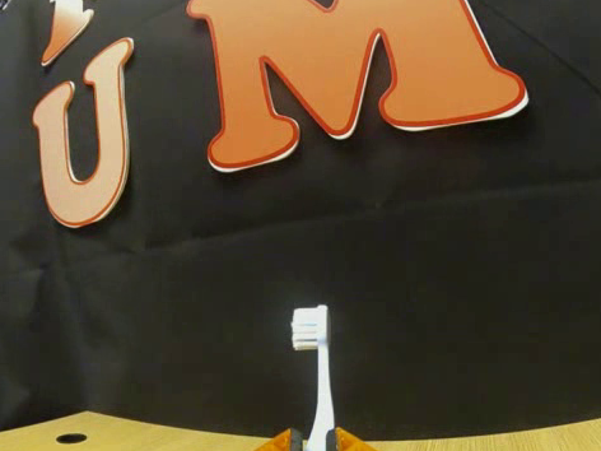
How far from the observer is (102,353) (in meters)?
0.651

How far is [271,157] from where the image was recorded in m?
0.476

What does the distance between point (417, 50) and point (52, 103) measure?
66.0 centimetres

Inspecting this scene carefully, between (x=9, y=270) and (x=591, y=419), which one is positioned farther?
(x=9, y=270)

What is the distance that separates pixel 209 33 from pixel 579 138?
46.7 cm

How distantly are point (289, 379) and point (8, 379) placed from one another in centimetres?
73.3

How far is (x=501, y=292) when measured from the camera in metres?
0.381

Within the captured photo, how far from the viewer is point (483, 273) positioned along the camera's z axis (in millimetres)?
388

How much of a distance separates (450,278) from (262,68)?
0.341 meters

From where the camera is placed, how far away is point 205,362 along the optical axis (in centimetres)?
54.4

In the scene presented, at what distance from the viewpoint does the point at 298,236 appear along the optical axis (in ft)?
1.544

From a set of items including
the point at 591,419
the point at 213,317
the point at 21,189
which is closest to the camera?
the point at 591,419

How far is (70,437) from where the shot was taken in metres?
0.538

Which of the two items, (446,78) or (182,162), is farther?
(182,162)

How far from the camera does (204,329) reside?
0.541m

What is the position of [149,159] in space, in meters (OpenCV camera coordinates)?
(-0.211, -0.112, 0.567)

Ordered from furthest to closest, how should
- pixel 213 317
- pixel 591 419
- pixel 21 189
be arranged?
1. pixel 21 189
2. pixel 213 317
3. pixel 591 419

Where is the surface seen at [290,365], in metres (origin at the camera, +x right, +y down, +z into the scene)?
(-0.011, 0.190, 0.482)

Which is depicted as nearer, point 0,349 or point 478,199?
point 478,199

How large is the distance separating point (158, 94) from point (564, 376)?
2.127 feet

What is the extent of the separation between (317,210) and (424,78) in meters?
0.199

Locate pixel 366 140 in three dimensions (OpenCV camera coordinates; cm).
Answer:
(6.8, -10.3, 43.2)

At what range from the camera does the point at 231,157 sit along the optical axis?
50.0 centimetres
